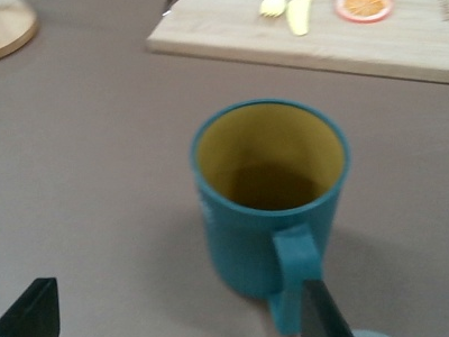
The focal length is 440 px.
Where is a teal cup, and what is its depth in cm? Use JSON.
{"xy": [268, 158], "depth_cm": 27.6}
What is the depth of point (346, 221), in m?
0.305
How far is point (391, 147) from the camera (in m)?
0.352
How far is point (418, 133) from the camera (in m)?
0.361
